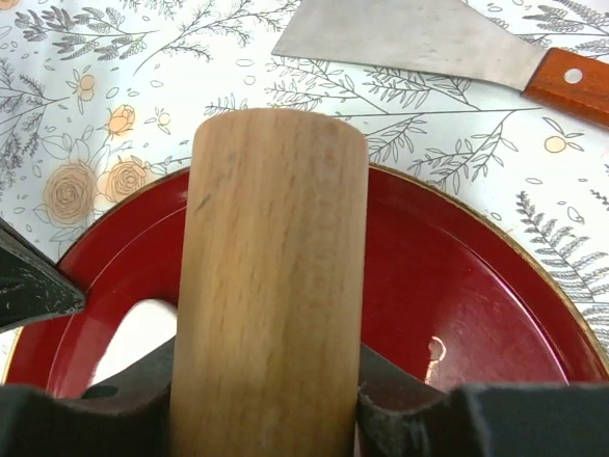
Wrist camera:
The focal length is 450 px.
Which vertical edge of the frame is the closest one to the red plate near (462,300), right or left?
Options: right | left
right
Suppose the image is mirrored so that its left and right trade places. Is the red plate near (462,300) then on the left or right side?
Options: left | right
left
